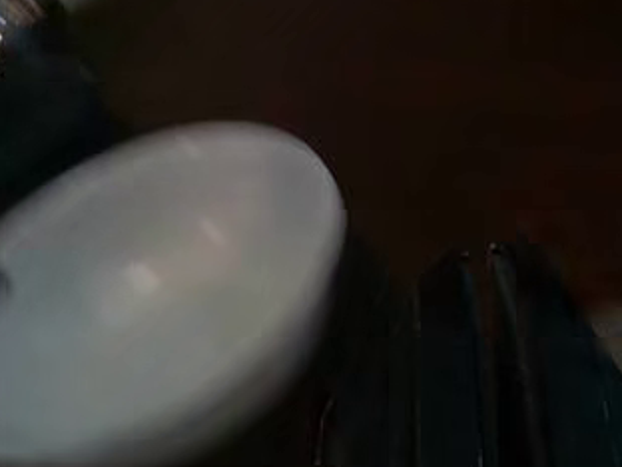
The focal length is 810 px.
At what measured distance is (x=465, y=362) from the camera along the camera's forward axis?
0.248ft

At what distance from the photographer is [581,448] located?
0.240 ft

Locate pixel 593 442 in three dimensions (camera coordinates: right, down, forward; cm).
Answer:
(2.6, 1.9, 7.4)

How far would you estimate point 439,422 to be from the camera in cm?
7.2

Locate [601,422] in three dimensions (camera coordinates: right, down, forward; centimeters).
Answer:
(2.7, 1.8, 7.6)

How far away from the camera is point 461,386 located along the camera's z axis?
0.243 ft

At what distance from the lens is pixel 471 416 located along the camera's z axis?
0.072 metres

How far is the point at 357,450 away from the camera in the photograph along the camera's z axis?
0.070 meters

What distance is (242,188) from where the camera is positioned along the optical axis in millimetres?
362

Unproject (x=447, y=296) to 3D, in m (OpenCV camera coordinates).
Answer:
(0.014, 0.006, 0.082)

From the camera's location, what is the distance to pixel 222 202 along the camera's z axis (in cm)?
36.7

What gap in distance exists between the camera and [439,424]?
72 mm
